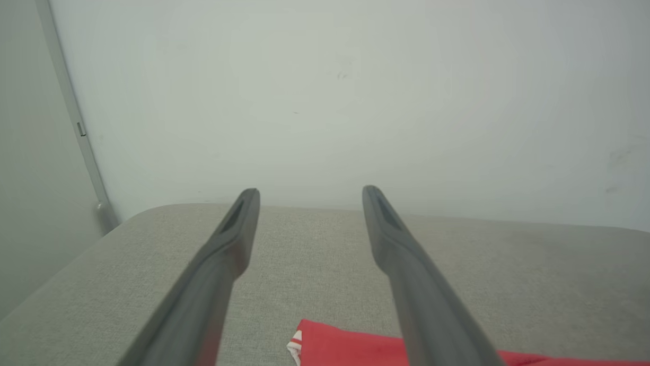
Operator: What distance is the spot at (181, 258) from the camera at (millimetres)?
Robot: 372 millimetres
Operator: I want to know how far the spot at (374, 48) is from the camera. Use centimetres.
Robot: 56.0 centimetres
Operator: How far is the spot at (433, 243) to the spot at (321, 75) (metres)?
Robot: 0.425 metres
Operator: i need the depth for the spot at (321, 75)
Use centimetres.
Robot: 58.7 centimetres
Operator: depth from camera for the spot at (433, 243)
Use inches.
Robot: 16.8 inches
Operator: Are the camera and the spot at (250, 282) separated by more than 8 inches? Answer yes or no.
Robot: yes
